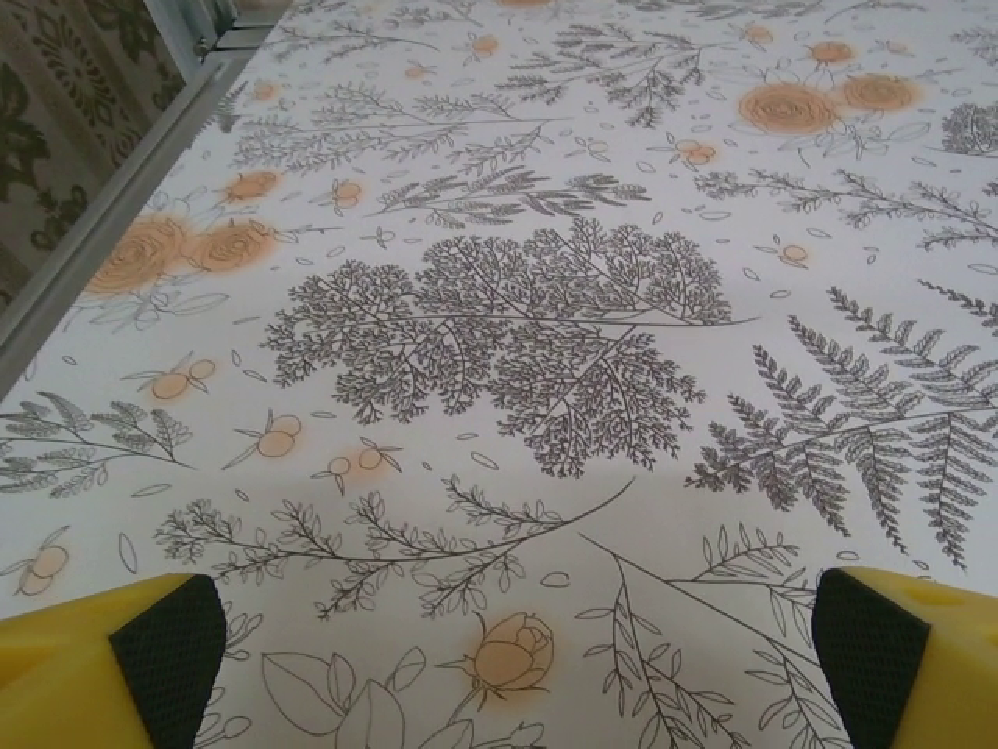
Right now, the sheet at [532, 331] is 4.6 in from the gripper tips.
